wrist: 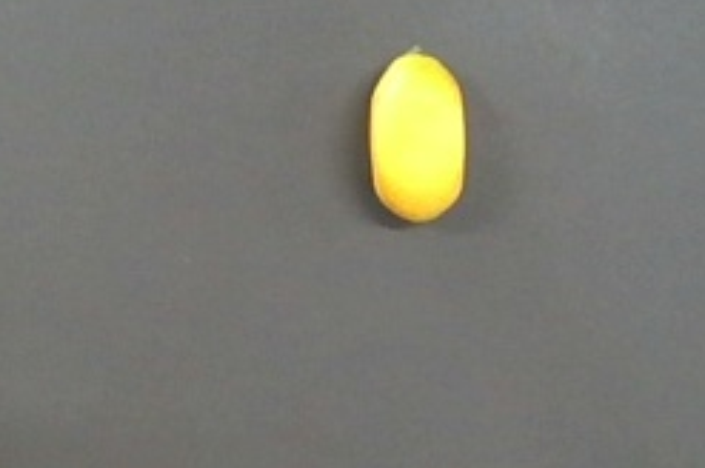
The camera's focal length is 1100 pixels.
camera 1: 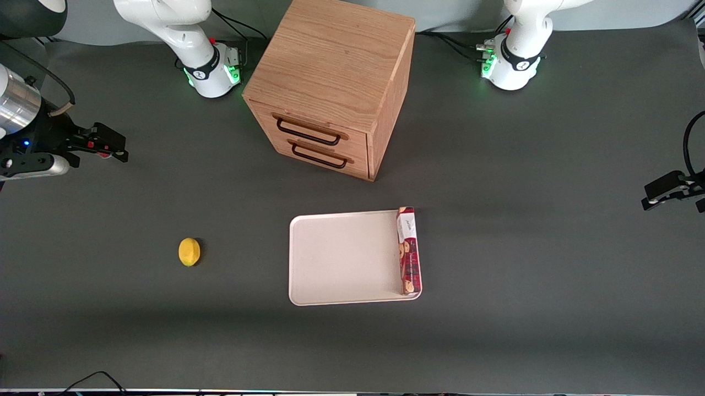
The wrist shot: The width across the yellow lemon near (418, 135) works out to 5.2 centimeters.
